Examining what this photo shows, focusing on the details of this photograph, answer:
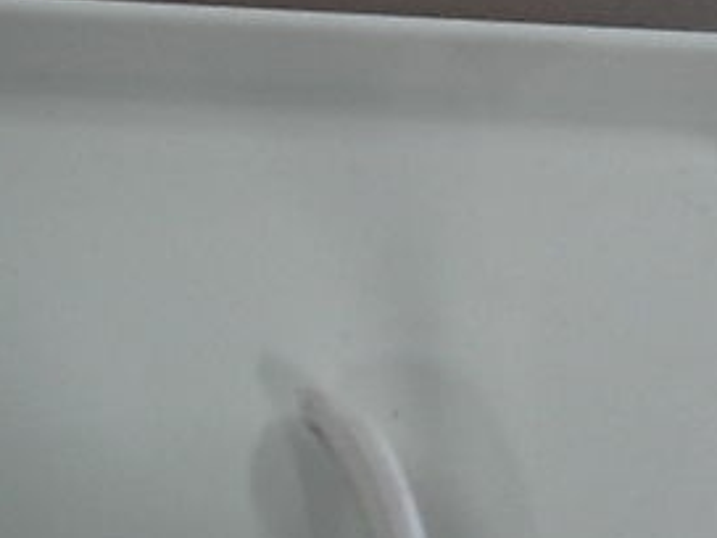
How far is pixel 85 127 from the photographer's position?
0.182m

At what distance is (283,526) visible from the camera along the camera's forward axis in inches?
6.83

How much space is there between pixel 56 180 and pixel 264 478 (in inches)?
2.07

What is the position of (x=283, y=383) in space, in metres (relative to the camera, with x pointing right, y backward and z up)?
(-0.011, -0.177, -0.016)

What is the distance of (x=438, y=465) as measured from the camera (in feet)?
0.578

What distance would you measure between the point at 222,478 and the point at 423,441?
0.028 m

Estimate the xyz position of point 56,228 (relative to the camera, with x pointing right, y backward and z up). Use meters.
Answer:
(-0.044, -0.179, 0.006)

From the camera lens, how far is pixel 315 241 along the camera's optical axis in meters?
0.181

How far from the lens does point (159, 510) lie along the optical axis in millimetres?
173

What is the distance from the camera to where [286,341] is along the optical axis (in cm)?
17.8

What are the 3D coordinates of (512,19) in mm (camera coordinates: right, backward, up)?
(24, -191, 39)

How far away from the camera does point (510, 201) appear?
7.25 inches

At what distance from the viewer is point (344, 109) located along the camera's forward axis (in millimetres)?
184

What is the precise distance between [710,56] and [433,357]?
0.060m

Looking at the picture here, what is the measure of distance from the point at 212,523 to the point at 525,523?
0.043m

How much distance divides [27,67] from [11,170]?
0.015 metres

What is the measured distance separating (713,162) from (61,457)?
10.5cm

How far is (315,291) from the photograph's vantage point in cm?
18.0
